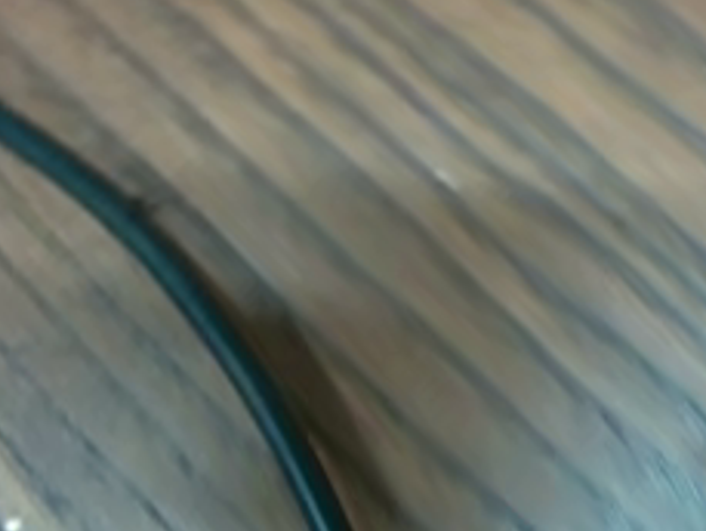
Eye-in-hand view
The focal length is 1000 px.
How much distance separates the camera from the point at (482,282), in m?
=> 0.108
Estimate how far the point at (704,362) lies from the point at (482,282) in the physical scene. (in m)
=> 0.025
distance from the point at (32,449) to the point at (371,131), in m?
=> 0.050
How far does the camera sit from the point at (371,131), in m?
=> 0.112
